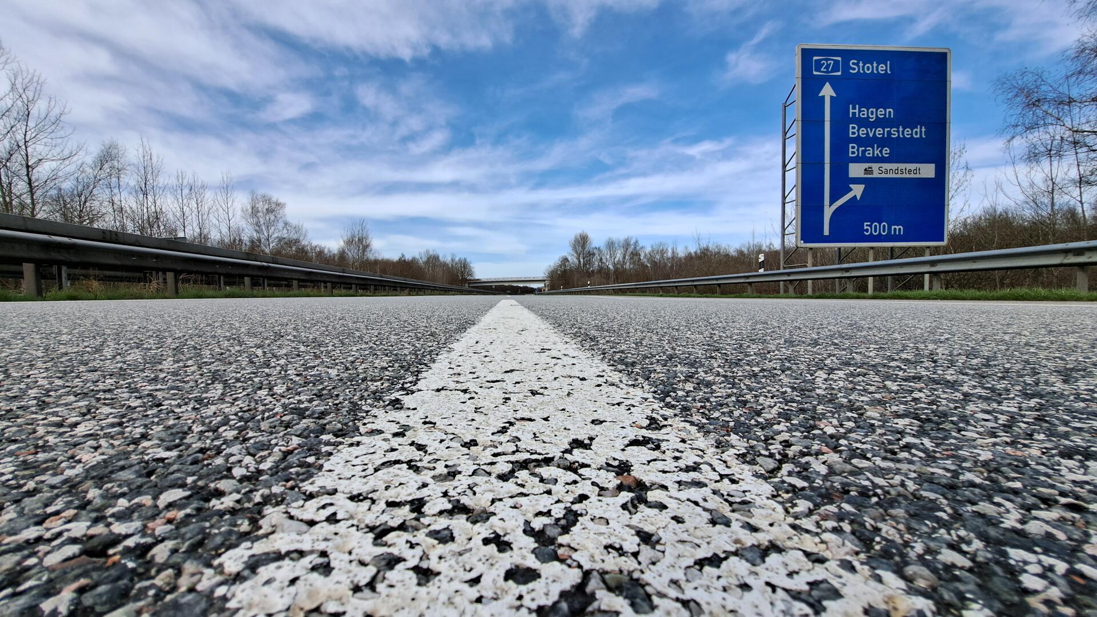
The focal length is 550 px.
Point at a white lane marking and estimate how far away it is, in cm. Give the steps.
Pixel: (541, 487)
Endpoints: (228, 552), (931, 607)
Size in pixels = sqrt((931 - 228)**2 + (607 - 552)**2) = 705 px
True size ~ 15.0 cm
Distance from the camera = focal length * true size / size in pixels = 550 * 15.0 / 705 = 11.7 cm
